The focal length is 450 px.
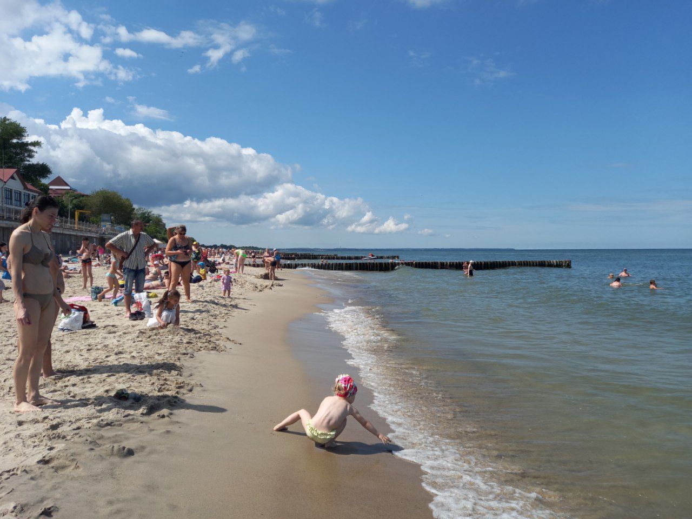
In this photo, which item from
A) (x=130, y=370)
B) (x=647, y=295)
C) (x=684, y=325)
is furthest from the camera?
(x=647, y=295)

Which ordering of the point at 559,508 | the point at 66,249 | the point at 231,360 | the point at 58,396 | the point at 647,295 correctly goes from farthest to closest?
1. the point at 66,249
2. the point at 647,295
3. the point at 231,360
4. the point at 58,396
5. the point at 559,508

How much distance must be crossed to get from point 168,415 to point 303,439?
127 cm

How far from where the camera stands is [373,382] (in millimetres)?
6703

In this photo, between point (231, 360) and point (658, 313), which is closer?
point (231, 360)

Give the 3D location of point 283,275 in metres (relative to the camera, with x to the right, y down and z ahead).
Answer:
(-4.39, 1.16, 31.72)

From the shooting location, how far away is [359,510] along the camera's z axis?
10.5ft

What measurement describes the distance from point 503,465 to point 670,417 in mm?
2831

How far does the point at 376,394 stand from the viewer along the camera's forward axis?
615 cm

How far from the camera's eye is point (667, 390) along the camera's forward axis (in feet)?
21.5

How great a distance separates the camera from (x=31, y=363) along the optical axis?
408 cm

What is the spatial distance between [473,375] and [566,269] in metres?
56.7

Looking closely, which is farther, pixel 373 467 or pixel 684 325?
pixel 684 325

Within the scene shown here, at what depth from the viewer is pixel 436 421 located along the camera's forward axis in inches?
204

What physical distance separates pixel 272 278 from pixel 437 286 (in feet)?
32.9

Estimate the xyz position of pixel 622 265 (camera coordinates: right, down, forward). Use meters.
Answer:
(42.49, 0.87, 69.31)

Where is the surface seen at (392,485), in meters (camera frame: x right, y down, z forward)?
(0.37, 1.81, 3.62)

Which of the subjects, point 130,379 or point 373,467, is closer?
point 373,467

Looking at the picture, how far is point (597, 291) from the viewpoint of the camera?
79.9ft

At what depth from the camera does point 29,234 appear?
396 centimetres

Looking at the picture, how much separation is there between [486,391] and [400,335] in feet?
14.0

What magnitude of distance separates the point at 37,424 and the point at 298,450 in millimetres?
2150

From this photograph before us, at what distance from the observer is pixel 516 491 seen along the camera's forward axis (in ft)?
12.2
